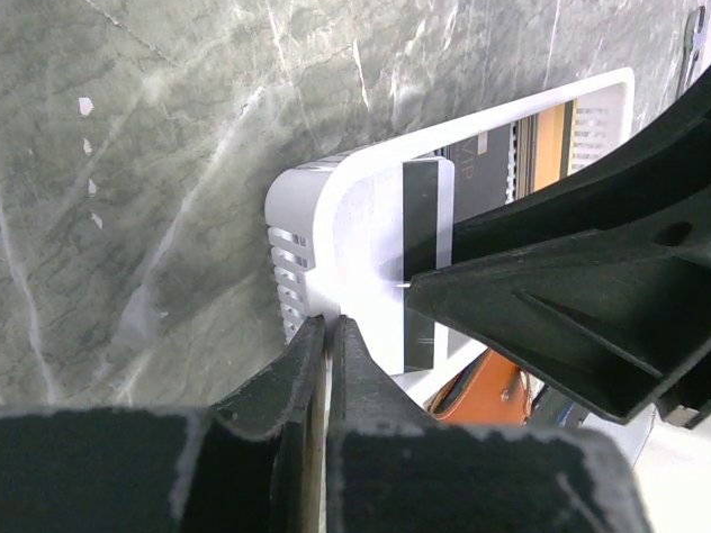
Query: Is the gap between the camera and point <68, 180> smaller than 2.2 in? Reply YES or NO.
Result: NO.
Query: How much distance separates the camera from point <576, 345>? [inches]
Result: 6.2
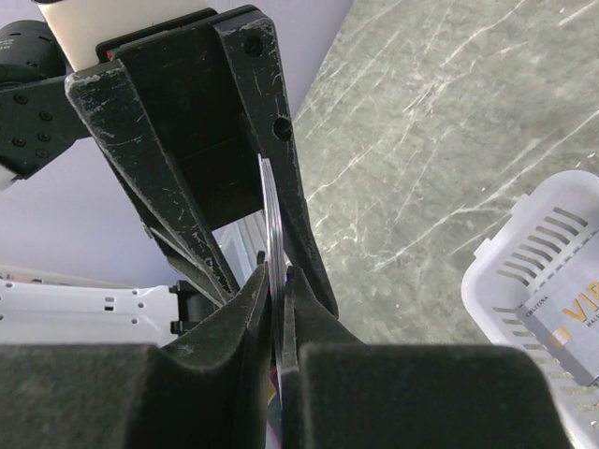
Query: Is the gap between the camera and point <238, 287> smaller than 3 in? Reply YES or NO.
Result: NO.
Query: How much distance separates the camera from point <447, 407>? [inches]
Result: 1.2
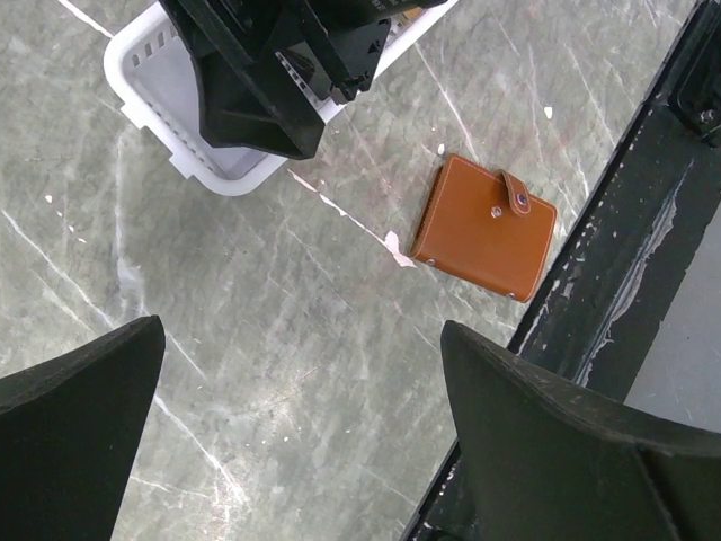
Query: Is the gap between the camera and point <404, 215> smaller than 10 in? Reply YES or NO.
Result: NO.
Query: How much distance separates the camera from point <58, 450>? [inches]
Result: 3.4
